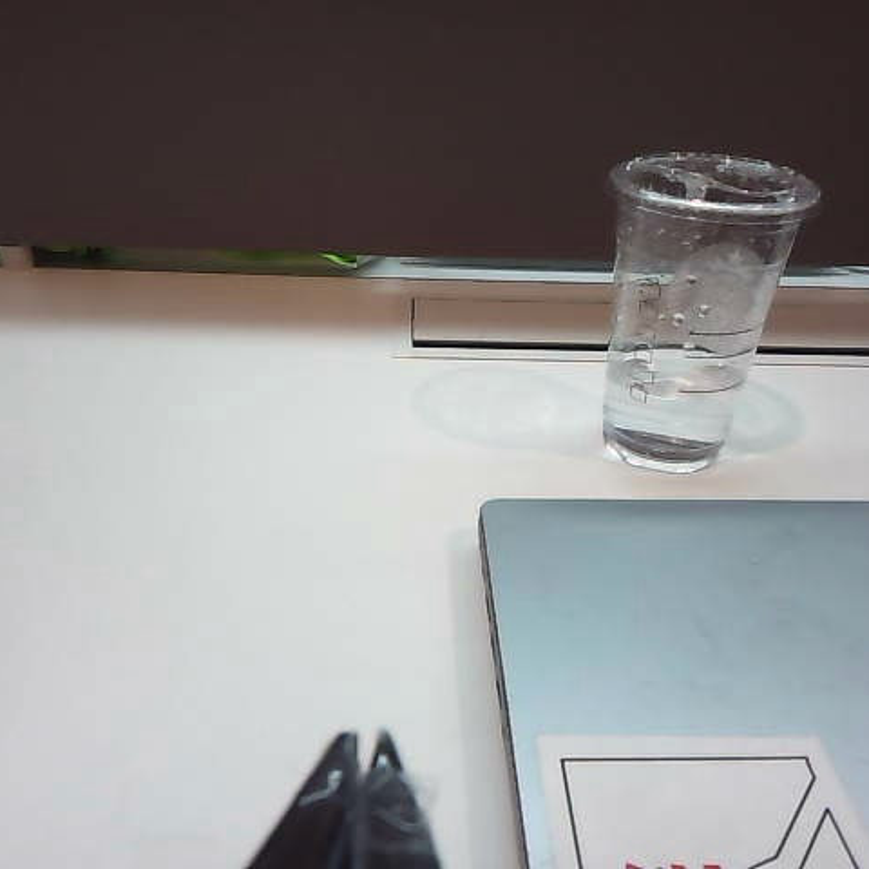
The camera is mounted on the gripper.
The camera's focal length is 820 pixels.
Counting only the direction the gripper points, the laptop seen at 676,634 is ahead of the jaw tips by 16.7 cm.
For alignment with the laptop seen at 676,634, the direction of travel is right.
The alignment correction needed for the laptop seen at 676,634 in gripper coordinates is 9.3 cm to the right and 13.2 cm down.
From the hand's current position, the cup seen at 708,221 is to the right.
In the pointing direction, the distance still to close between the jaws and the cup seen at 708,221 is 29.6 cm.
